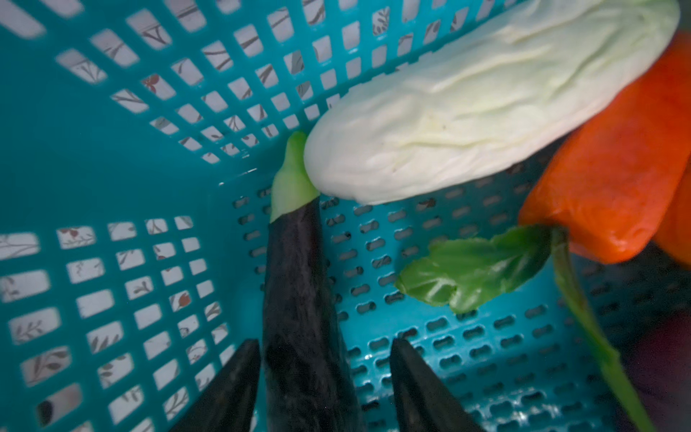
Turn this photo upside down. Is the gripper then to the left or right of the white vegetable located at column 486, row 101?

right

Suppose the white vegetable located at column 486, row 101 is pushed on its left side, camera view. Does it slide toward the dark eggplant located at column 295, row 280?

no

